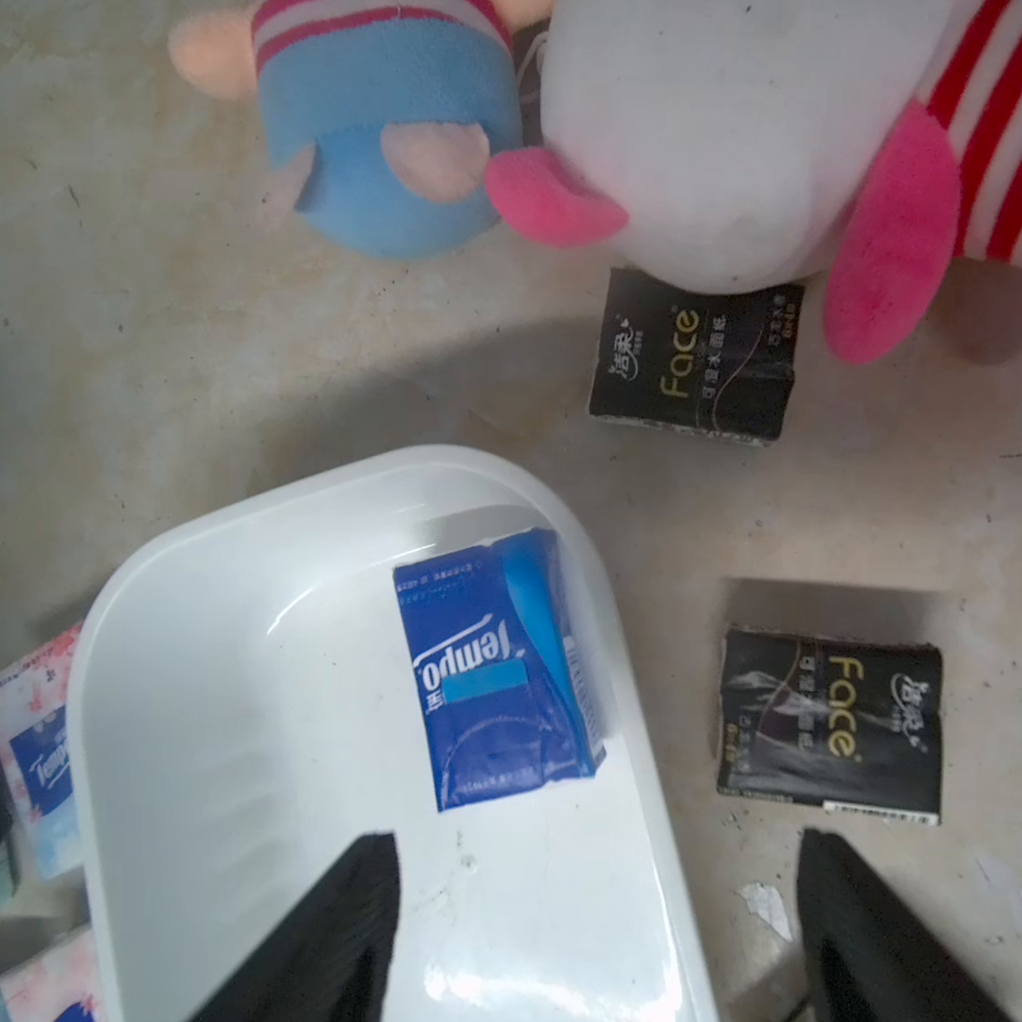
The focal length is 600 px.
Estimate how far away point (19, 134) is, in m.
0.273
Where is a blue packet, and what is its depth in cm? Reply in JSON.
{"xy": [501, 688], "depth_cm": 18.1}
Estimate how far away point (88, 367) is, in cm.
25.8
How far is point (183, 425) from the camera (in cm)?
24.8
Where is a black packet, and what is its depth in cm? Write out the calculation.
Location: (692, 368)
Edge pixels: (601, 335), (792, 367)
Span in the image = √((792 - 601)² + (367 - 335)²) = 194 px
Actual span ≈ 6.0 cm
Depth = focal length · actual span / span in the image = 600 · 6.0 / 194 = 18.6 cm
